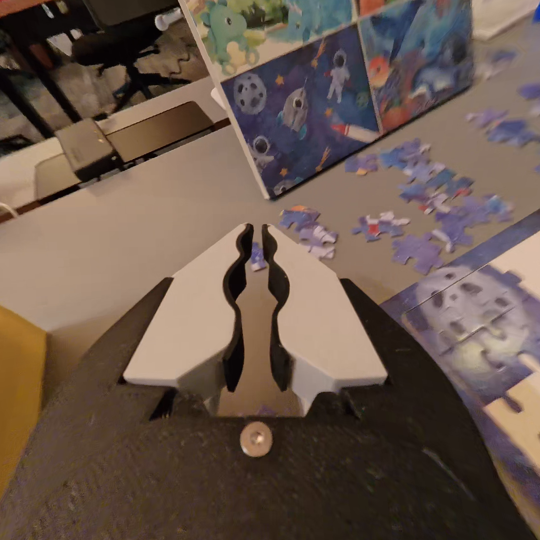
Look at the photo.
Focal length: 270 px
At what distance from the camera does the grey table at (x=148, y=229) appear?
278mm.
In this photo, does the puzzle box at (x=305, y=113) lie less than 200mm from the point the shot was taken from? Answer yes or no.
No.
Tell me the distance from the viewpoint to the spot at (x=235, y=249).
111mm.
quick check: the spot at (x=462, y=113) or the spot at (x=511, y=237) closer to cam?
The spot at (x=511, y=237).
